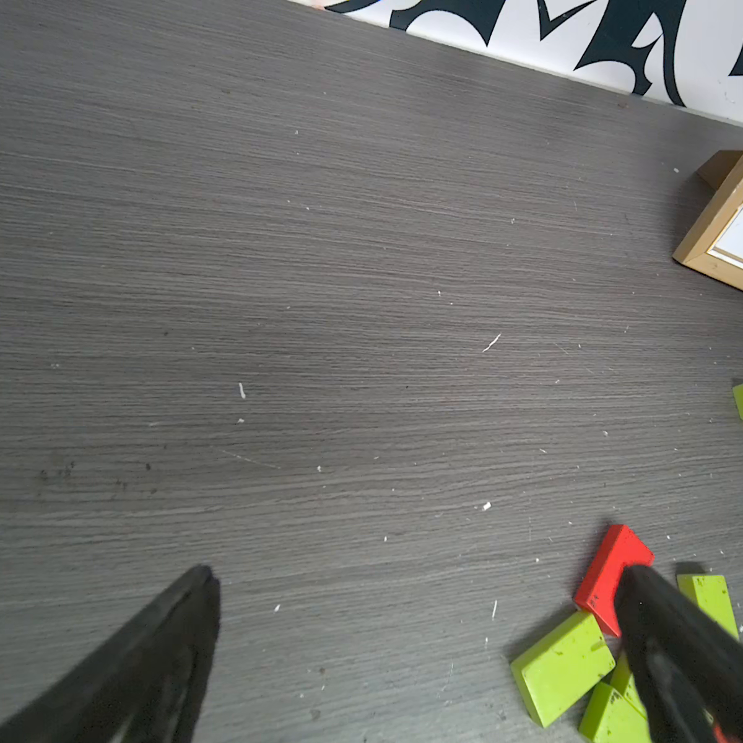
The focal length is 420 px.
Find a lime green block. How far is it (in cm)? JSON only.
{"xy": [558, 669], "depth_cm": 24.4}
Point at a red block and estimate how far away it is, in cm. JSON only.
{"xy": [620, 550], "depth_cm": 28.2}
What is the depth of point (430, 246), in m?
0.351
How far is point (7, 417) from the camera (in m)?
0.225
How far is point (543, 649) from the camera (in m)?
0.248
